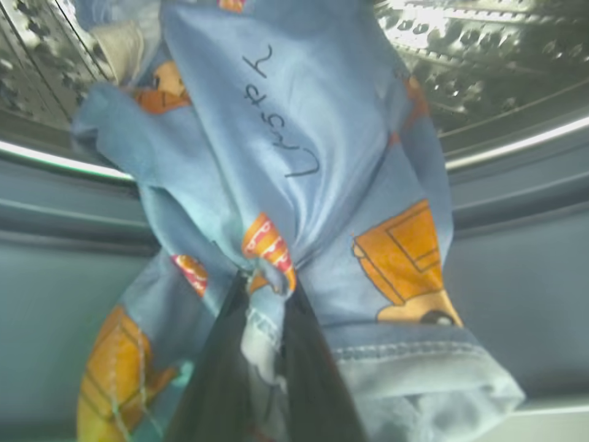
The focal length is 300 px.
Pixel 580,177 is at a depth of 9.9 centimeters.
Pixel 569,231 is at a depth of 10.0 centimeters.
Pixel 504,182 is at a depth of 11.2 centimeters.
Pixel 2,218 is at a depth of 8.9 centimeters.
